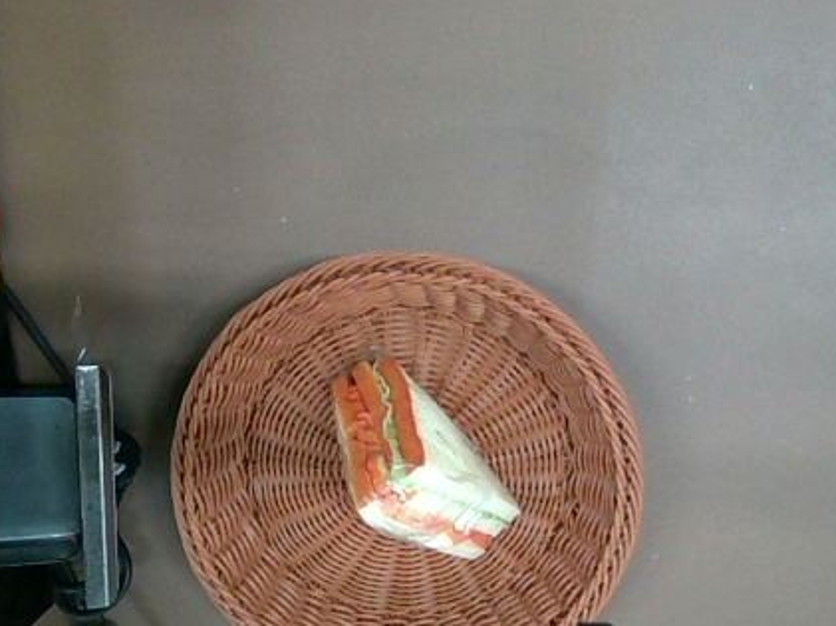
How much length does the sandwich have? Tell me briefly. Answer: Maybe 13.8cm.
Can you see whether the basket or the sandwich is farther from the camera? Tell me briefly. Answer: The basket sits farther back.
